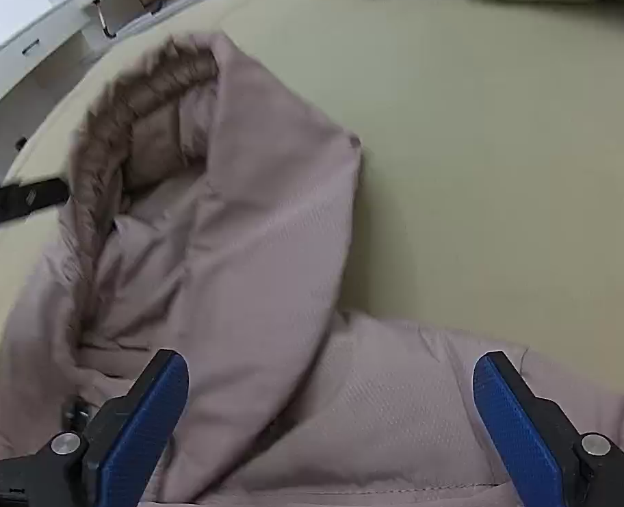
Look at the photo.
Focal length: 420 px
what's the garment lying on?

a pale yellow-green surface

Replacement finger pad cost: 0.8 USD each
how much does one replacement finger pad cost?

0.8 USD

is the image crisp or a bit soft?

a bit soft

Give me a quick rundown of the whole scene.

A dusty pink padded garment with a hood lies on a pale yellow-green surface. Two black gripper fingers with blue pads reach in from the bottom corners, and a dark object pokes in from the left edge. Part of a white piece of furniture shows at the top left.

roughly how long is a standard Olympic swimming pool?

An Olympic swimming pool is 50 metres long.

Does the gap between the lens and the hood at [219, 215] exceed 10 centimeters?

Yes.

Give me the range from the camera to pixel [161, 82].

Estimated at 28.8 centimeters.

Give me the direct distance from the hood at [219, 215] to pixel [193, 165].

I get 11.6 centimeters.

